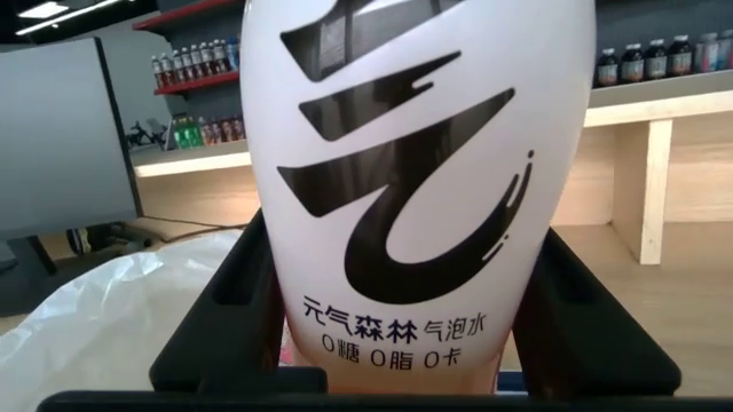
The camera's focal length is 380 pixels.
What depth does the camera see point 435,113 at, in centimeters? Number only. 5.5
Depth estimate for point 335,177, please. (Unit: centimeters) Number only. 6.2
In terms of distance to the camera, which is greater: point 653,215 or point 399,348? point 653,215
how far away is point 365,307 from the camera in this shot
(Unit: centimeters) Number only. 7.4
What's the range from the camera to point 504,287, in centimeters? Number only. 7.6
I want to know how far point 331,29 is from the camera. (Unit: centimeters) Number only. 5.3
